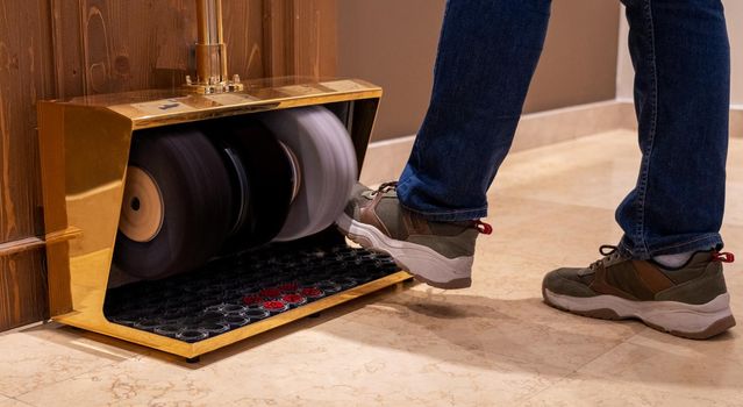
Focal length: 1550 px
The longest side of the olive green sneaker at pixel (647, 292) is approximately 0.3 meters.
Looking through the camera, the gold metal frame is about 2.1 meters away.
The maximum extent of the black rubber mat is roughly 0.4 meters.
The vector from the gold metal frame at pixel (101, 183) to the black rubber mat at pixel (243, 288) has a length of 0.3 meters.
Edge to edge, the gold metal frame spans 0.4 meters.
